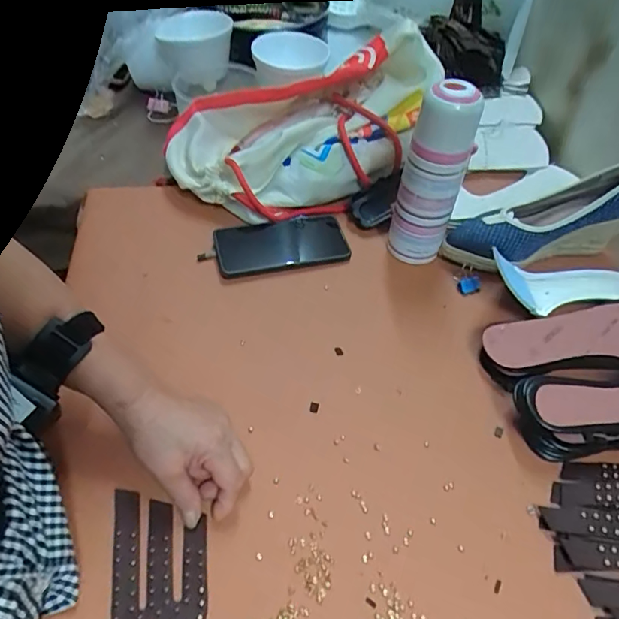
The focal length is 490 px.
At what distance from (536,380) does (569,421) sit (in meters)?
0.045

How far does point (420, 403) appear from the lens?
0.470 metres

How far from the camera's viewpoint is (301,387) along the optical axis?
0.483 m

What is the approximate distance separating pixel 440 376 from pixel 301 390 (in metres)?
0.140

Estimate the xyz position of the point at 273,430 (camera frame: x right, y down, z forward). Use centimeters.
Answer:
(-3.4, 11.4, 45.6)

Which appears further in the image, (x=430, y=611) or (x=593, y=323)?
(x=593, y=323)

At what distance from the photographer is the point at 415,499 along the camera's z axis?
0.419 metres

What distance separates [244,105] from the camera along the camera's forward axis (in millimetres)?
680

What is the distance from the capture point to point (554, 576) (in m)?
0.385

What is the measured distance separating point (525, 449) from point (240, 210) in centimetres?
42.1

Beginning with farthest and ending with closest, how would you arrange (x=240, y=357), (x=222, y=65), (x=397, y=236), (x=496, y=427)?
(x=222, y=65), (x=397, y=236), (x=240, y=357), (x=496, y=427)

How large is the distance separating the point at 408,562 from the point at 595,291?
14.73 inches

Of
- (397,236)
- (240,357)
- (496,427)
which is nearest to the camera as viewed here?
(496,427)

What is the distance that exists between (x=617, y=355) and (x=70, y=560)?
0.516 m

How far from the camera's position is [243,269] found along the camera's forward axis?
1.880 feet

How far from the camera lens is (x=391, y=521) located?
40.6 centimetres

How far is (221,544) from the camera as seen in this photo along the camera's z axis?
1.273 feet

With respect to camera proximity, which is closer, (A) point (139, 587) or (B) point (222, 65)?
(A) point (139, 587)

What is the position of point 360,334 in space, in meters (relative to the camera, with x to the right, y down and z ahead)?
(0.056, 0.027, 0.528)

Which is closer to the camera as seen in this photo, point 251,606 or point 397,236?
point 251,606

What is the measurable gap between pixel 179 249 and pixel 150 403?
263 millimetres

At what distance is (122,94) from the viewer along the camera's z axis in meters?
0.944

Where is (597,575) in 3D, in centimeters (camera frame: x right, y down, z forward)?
(22.7, 21.0, 38.3)
